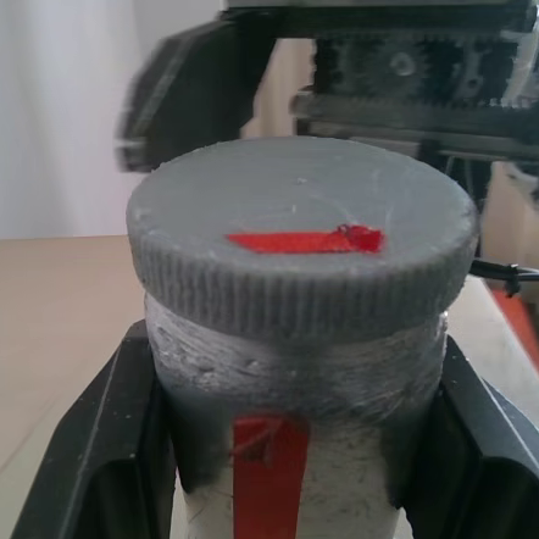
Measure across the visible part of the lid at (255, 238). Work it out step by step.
Physical span ≈ 4.3 cm
Edge pixels: (129, 238), (476, 238)
Span in the image = 476 − 129 = 347 px
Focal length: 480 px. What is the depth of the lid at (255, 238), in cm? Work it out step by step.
Distance from the camera = focal length × physical span ÷ span in the image = 480 × 4.3 ÷ 347 = 5.9 cm
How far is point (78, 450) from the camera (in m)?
0.061
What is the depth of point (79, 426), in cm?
6.5
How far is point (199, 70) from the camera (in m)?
0.100
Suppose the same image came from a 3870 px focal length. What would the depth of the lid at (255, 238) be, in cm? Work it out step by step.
Distance from the camera = focal length × physical span ÷ span in the image = 3870 × 4.3 ÷ 347 = 48.0 cm
